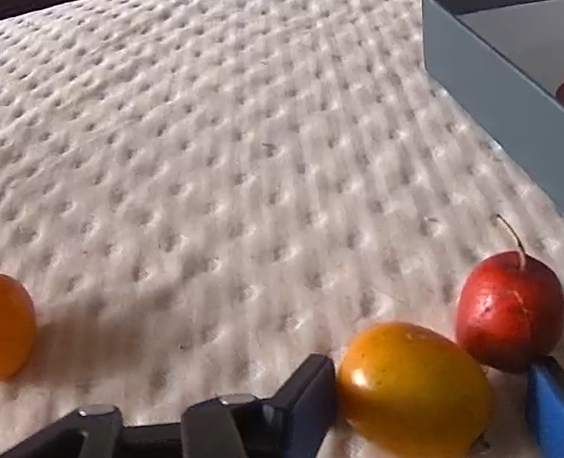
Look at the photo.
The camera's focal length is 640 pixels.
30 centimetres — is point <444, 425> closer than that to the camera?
Yes
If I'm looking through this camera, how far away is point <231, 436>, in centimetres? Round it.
I'd say 10 centimetres.
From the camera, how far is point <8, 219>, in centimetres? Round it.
The depth is 26 centimetres.
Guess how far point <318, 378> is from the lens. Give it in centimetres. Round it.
The depth is 14 centimetres.
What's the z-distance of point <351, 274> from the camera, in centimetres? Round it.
21 centimetres.
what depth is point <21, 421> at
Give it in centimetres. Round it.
The camera is 18 centimetres from point <21, 421>.
